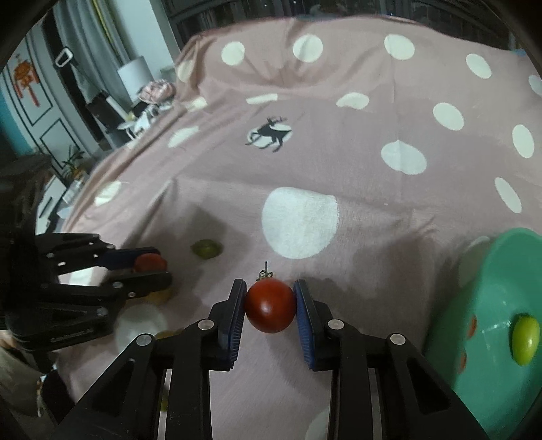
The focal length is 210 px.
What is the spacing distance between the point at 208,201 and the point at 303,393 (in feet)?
0.65

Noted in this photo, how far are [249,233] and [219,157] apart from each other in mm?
140

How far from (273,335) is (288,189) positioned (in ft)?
0.41

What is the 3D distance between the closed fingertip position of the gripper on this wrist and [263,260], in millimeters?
56

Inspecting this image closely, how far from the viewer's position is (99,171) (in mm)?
351

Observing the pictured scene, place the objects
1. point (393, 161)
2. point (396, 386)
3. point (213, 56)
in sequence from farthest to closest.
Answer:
point (213, 56)
point (393, 161)
point (396, 386)

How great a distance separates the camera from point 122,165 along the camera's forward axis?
13.79 inches

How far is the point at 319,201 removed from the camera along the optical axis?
0.564ft

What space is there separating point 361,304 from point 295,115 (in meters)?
0.32

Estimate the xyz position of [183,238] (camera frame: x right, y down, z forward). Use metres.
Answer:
(-0.092, 0.007, 0.211)

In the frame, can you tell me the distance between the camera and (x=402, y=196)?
0.625 feet

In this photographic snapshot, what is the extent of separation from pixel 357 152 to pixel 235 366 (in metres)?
0.27

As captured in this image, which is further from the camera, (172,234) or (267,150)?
(267,150)

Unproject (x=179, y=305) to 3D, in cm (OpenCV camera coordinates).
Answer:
(-8.4, 6.9, 17.3)

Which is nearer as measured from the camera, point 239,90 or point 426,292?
point 426,292

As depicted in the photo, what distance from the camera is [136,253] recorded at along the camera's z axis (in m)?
0.16

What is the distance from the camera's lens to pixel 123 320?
16.4cm

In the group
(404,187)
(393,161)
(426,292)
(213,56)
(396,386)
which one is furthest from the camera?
(213,56)

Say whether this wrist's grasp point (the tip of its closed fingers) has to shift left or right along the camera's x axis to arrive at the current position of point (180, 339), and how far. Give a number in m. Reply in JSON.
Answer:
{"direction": "left", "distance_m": 0.035}

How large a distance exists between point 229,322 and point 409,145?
31.0cm

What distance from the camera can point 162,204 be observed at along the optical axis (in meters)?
0.22

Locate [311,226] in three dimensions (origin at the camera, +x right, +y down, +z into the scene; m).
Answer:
(0.036, -0.004, 0.176)

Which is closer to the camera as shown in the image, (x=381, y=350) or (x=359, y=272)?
(x=381, y=350)

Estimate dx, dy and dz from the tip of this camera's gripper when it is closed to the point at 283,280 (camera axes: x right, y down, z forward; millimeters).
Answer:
(10, 4, 41)

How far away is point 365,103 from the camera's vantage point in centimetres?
30.8

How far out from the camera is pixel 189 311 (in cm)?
16.8

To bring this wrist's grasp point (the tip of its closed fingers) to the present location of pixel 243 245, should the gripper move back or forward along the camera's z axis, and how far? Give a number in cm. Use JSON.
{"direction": "forward", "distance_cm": 6.6}
